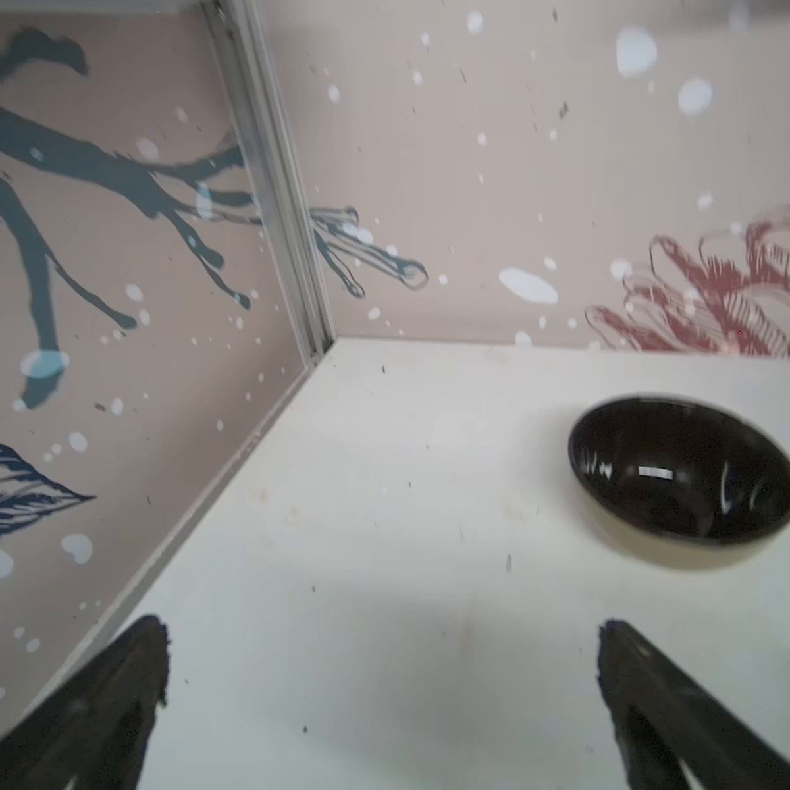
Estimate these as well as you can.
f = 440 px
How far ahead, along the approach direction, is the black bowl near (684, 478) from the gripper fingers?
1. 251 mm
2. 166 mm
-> 2
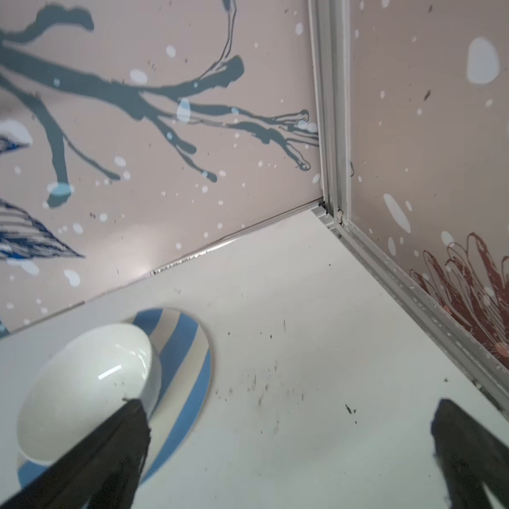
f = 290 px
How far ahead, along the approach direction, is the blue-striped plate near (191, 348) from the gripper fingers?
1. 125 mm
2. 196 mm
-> 2
